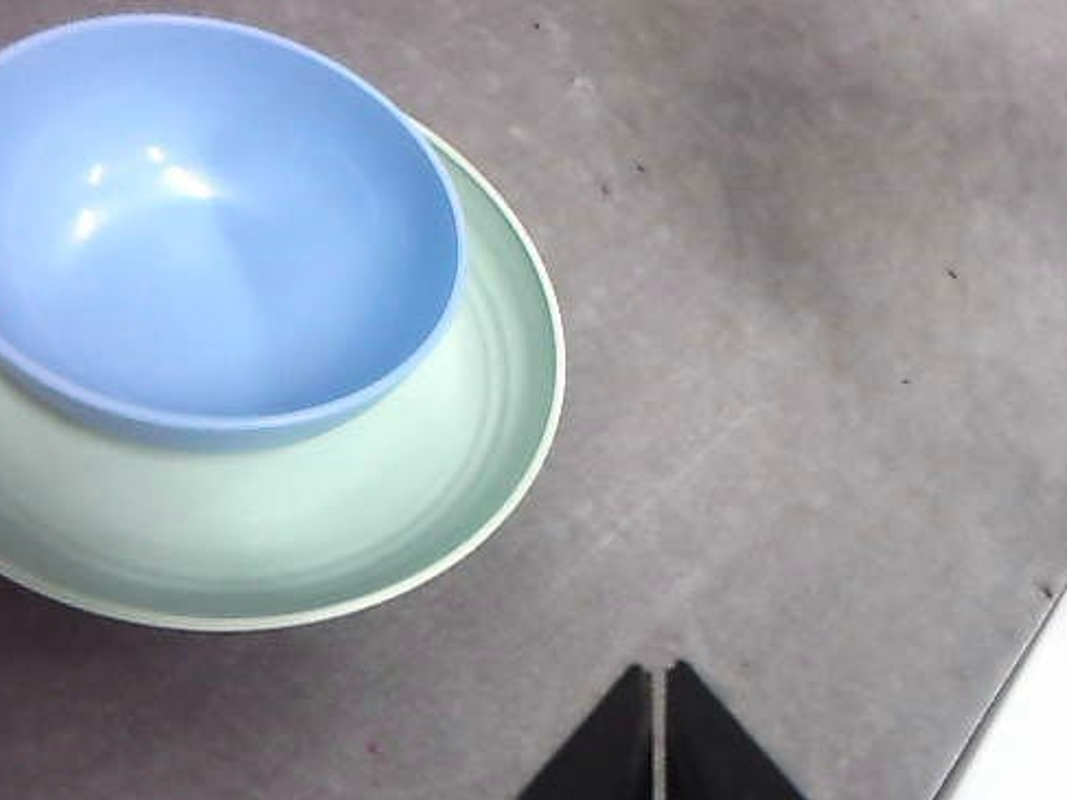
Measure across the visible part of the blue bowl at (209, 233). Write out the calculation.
Real size ≈ 12.3 cm
Opposite edges: (204, 18), (204, 448)
Size in the image = 448 - 18 = 430 px
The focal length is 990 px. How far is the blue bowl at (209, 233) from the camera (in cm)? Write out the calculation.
Depth = focal length × real size / size in the image = 990 × 12.3 / 430 = 28.3 cm
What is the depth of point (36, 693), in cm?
25.5
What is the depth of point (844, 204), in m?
0.476
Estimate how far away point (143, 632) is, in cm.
27.2
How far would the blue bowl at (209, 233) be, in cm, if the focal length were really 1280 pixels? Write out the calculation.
Depth = focal length × real size / size in the image = 1280 × 12.3 / 430 = 36.6 cm
